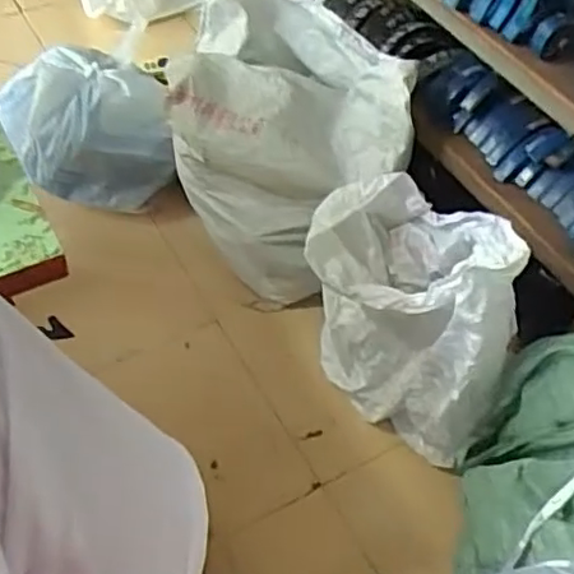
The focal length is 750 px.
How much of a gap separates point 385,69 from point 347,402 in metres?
0.741

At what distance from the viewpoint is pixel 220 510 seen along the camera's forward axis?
60.71 inches

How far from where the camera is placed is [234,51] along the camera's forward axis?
172.3 cm

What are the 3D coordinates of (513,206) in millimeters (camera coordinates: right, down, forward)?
(477, -170, 1602)

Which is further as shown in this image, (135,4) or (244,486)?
(135,4)

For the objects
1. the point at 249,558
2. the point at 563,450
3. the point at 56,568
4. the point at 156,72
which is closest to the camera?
the point at 56,568

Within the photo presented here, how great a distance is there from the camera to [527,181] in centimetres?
160.6

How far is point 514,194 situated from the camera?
1616mm

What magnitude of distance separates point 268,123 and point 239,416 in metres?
0.659

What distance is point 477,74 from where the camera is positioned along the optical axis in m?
1.682

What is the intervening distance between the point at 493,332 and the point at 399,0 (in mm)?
879

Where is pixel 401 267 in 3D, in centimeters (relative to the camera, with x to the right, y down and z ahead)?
(25.1, -4.3, 166.7)

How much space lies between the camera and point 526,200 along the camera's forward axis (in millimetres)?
1610

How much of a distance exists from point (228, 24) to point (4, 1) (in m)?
0.888

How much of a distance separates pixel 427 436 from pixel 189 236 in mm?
769

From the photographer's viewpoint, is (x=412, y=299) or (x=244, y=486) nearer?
(x=412, y=299)

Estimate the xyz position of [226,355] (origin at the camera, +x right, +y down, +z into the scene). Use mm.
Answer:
(-144, 162, 1773)

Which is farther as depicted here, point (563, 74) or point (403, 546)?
point (403, 546)

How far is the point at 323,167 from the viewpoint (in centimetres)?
164.2

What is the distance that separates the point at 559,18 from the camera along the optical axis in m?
1.416

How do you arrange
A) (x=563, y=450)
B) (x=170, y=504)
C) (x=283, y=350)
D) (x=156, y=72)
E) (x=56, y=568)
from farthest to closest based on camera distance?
(x=156, y=72) > (x=283, y=350) > (x=563, y=450) > (x=170, y=504) > (x=56, y=568)

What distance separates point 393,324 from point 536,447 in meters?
0.419

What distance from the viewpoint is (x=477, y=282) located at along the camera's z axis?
1.272 meters
